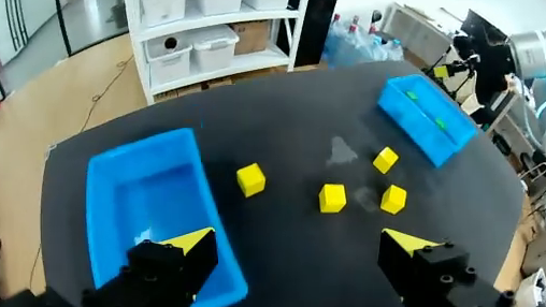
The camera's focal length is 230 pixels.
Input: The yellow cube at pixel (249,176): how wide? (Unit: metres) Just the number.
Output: 0.036
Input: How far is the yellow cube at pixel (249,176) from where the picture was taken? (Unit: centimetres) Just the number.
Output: 31.0
